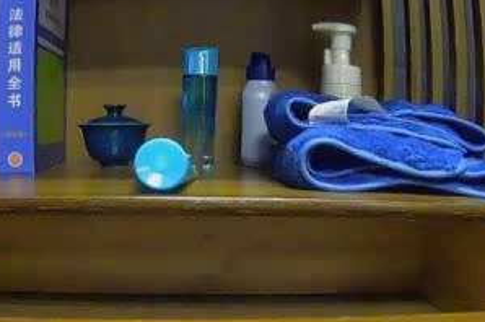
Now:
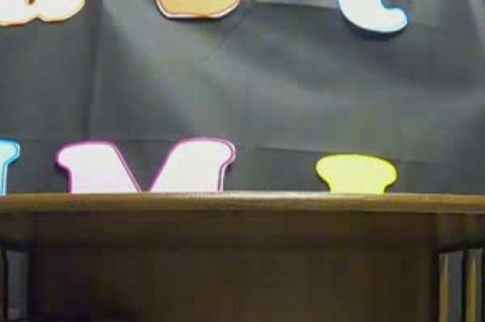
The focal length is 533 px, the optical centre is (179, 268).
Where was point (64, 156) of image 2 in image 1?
out of view
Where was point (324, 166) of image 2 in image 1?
out of view
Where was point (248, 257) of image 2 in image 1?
out of view
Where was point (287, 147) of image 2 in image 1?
out of view
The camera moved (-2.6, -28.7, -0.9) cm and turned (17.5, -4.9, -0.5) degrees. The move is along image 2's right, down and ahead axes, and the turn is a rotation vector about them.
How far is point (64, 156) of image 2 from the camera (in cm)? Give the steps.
Match in image 1: out of view, so can't triangulate
Depth ~ 97.5 cm
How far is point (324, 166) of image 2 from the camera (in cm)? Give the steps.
Match in image 1: out of view, so can't triangulate
Depth ~ 93.9 cm
